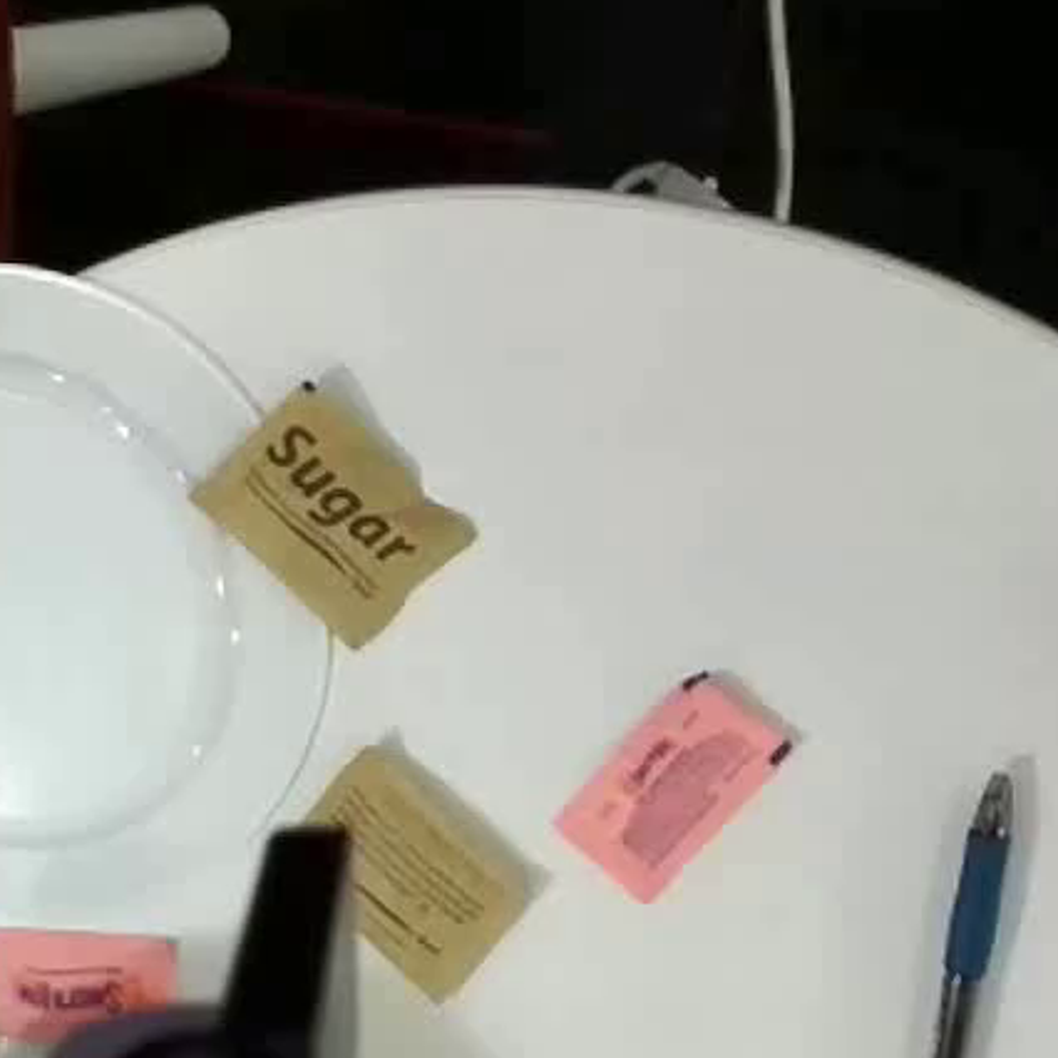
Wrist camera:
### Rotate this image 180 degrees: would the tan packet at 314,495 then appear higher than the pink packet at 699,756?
no

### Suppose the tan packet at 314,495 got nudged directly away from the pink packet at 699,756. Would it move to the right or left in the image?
left

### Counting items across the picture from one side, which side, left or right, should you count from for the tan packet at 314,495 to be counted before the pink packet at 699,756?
left

